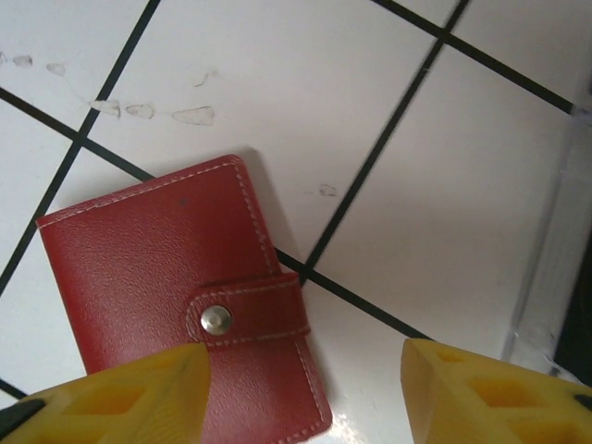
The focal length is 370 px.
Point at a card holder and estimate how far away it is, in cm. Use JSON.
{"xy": [157, 277], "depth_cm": 12.3}
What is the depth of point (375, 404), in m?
0.139
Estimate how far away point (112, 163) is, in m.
0.139
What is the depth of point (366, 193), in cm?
13.6
